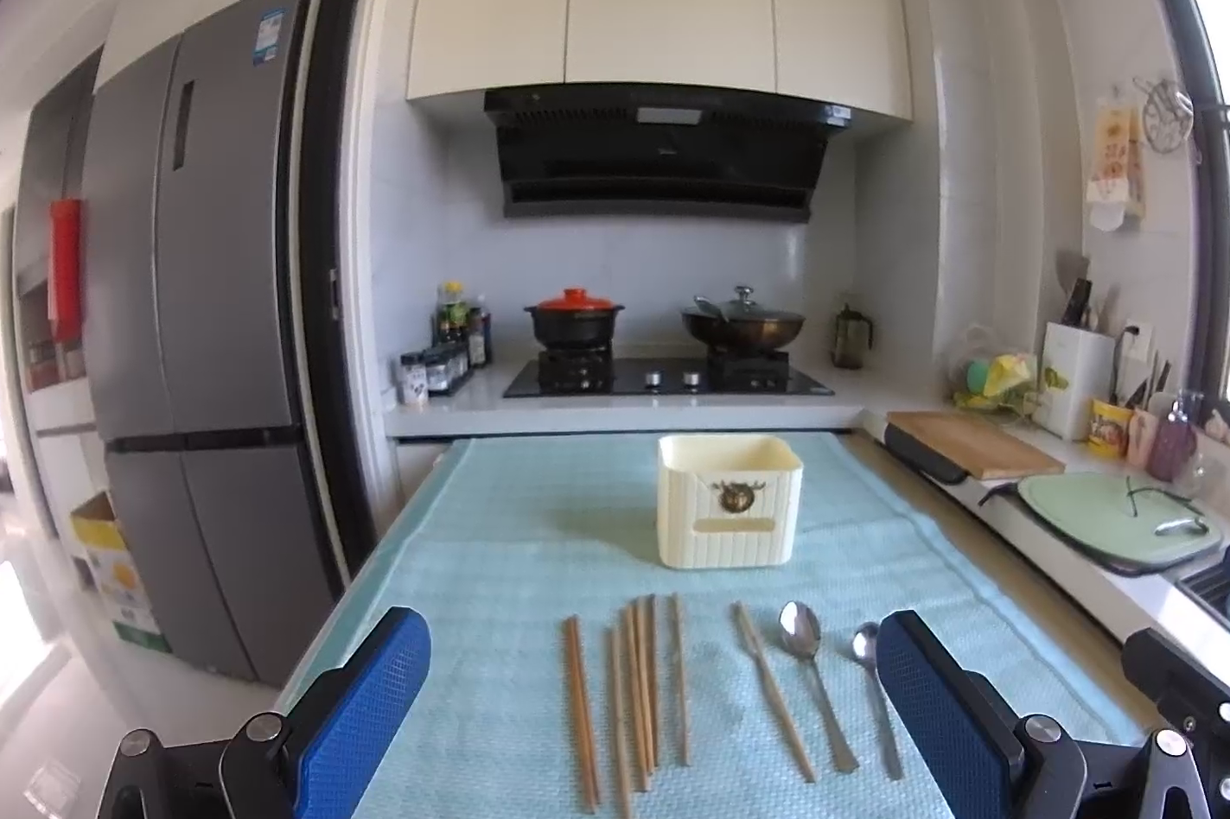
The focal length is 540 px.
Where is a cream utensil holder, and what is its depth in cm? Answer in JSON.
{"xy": [729, 492], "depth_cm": 58.5}
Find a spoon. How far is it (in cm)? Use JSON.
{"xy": [800, 628], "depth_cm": 48.7}
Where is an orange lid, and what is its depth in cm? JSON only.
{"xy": [575, 296], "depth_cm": 125.8}
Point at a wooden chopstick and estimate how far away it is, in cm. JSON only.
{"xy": [742, 616], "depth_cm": 52.9}
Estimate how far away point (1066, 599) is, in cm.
51.3
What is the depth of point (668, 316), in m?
1.575
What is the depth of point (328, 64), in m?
0.679
